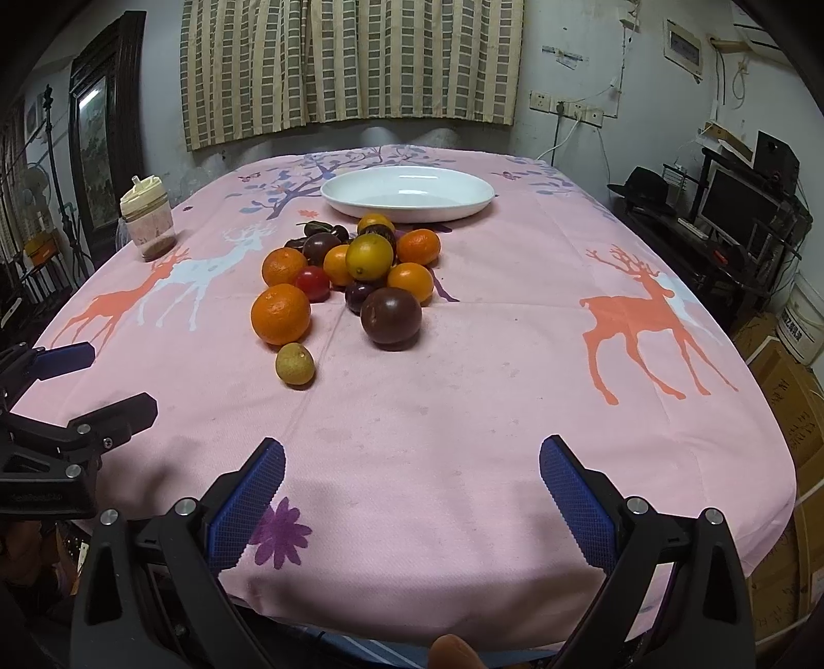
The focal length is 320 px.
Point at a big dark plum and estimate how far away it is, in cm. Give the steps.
Position in the image: (390, 315)
Edges: (360, 316), (422, 321)
Size in the image = sqrt((422 - 360)^2 + (321 - 316)^2) = 62 px
Actual size ≈ 4.1 cm
Depth = focal length * actual size / size in the image = 320 * 4.1 / 62 = 21.2 cm
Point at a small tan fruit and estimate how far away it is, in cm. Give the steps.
Position in the image: (295, 363)
Edges: (284, 345), (305, 387)
Size in the image = sqrt((305 - 284)^2 + (387 - 345)^2) = 47 px
Actual size ≈ 2.9 cm
Depth = focal length * actual size / size in the image = 320 * 2.9 / 47 = 19.7 cm
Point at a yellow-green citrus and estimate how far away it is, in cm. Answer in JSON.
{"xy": [368, 256], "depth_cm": 22.7}
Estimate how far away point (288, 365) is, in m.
0.181
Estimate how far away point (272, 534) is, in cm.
11.5
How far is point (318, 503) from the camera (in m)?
0.130
